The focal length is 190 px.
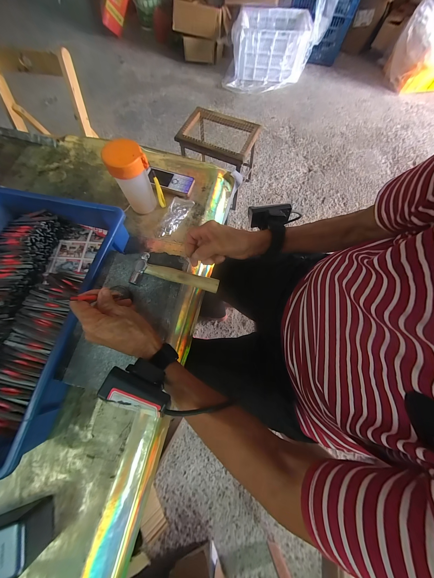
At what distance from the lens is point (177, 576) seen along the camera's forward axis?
1.775 ft

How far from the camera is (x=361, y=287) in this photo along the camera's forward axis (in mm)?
220

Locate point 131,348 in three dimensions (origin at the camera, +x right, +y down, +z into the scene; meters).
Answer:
(-0.103, 0.072, 0.231)

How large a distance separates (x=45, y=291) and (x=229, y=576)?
40.04 inches

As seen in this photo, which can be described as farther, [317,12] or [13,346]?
[317,12]

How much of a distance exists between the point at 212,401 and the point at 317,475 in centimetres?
11.3

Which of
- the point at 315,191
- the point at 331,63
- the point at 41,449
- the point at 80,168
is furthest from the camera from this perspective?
the point at 331,63

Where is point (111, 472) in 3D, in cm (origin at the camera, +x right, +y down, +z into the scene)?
(-16.0, 28.0, 29.1)

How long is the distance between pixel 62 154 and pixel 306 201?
117.4 centimetres

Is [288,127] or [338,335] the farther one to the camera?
[288,127]

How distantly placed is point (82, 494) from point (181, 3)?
260.6 cm

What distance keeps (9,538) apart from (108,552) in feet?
0.407

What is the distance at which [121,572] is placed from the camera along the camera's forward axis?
275 millimetres

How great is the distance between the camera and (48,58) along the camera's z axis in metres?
0.675

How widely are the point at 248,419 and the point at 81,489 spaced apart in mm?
284

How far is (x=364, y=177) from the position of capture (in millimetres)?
1208

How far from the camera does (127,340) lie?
0.752 feet

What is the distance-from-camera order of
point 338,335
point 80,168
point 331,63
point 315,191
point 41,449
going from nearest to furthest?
point 338,335, point 41,449, point 80,168, point 315,191, point 331,63

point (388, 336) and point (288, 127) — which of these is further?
point (288, 127)

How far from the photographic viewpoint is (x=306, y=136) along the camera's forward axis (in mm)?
1338

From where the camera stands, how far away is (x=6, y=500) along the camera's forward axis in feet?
0.918

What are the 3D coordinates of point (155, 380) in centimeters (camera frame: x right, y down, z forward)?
(-6.6, 9.8, 20.4)

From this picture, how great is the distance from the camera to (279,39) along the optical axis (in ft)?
4.317
